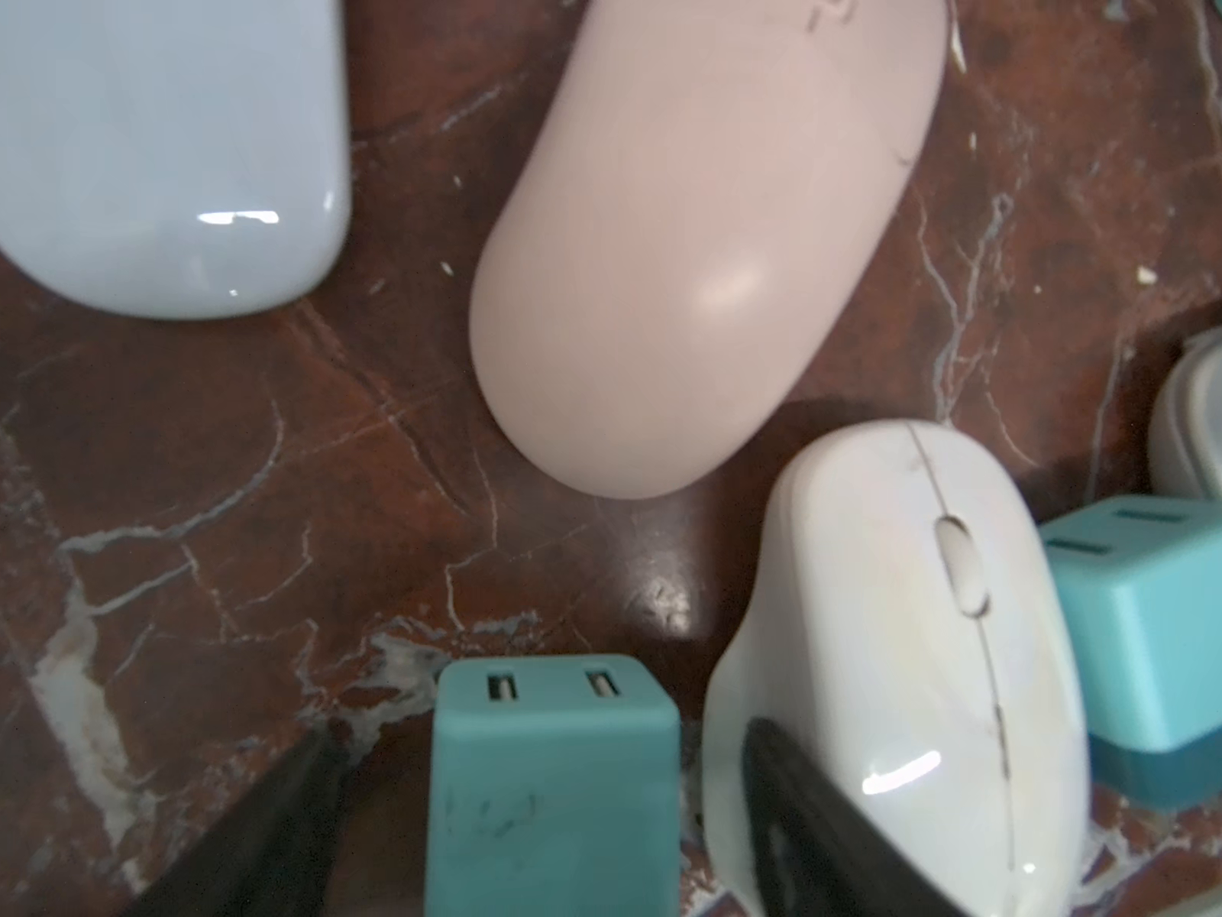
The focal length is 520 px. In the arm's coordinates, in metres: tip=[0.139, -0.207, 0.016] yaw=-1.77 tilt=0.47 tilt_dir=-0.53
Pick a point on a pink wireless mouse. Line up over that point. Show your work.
Pink wireless mouse: at (699, 208)
Where the gripper would land: (541, 747)
Error right in the picture ≈ 0.017 m
Error up in the picture ≈ 0.082 m
Picture right, in the arm's axes = (cos(yaw), sin(yaw)) = (cos(-1.77), sin(-1.77)) = (-0.198, -0.980)
Picture up, in the arm's axes = (-sin(yaw), cos(yaw)) = (0.980, -0.198)
Move = error right × picture right + error up × picture up = 0.017 × (-0.198, -0.980) + 0.082 × (0.980, -0.198) = (0.077, -0.033) m
New position = tip + move = (0.139, -0.207) + (0.077, -0.033) = (0.216, -0.240) m
Distance to move = √(0.077² + (-0.033)²) = 0.084 m
Lined up before the move (within 0.02 m)? 0.084 ≥ 0.02, so no
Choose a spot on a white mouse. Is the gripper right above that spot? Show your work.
White mouse: at (140, 128)
Where the gripper would land: (541, 747)
Error right in the picture ≈ -0.059 m
Error up in the picture ≈ 0.095 m
Picture right, in the arm's axes = (cos(yaw), sin(yaw)) = (cos(-1.77), sin(-1.77)) = (-0.198, -0.980)
Picture up, in the arm's axes = (-sin(yaw), cos(yaw)) = (0.980, -0.198)
Move = error right × picture right + error up × picture up = -0.059 × (-0.198, -0.980) + 0.095 × (0.980, -0.198) = (0.105, 0.039) m
New position = tip + move = (0.139, -0.207) + (0.105, 0.039) = (0.244, -0.168) m
Distance to move = √(0.105² + 0.039²) = 0.112 m
Lined up (within 0.02 m)? 0.112 ≥ 0.02, so no
